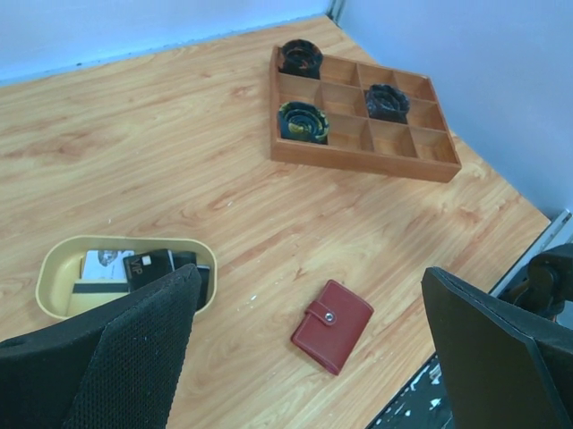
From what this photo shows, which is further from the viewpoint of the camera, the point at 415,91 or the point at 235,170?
the point at 415,91

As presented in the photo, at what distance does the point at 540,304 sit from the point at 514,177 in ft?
1.291

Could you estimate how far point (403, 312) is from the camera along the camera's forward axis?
55.6cm

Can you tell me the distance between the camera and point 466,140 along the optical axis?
2.834 ft

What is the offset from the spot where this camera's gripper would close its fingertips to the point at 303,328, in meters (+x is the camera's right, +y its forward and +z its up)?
(0.012, 0.338, -0.124)

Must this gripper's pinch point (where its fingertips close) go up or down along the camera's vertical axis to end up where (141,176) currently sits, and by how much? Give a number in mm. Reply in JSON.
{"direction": "up", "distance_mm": 76}

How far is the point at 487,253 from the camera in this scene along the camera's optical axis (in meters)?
0.654

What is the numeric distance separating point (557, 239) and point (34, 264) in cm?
86.7

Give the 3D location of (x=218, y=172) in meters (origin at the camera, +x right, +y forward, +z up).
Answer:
(-0.107, 0.618, 0.065)

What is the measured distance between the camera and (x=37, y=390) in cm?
6.3

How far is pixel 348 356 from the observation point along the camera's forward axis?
0.487 metres

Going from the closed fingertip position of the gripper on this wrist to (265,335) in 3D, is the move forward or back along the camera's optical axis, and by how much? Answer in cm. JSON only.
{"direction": "forward", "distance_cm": 34.6}

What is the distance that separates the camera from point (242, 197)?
0.604 metres

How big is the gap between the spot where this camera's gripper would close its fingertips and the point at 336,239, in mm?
456

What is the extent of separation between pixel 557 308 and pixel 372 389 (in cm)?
29.5

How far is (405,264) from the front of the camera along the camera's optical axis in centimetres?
60.4

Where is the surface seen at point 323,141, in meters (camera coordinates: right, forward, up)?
(0.062, 0.640, 0.121)

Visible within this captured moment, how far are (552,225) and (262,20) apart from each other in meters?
0.754

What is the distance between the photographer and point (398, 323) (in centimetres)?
54.4

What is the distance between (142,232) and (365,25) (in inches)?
29.39

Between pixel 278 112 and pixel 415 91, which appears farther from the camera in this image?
pixel 415 91

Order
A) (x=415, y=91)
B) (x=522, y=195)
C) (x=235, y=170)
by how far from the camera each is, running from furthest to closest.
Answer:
1. (x=415, y=91)
2. (x=522, y=195)
3. (x=235, y=170)

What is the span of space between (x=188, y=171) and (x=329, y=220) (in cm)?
23.3

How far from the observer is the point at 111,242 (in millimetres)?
484

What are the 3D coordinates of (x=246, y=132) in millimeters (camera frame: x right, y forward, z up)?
(-68, 679, 142)

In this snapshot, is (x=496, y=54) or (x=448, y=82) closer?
(x=496, y=54)

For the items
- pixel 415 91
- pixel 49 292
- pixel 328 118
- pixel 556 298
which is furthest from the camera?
pixel 415 91
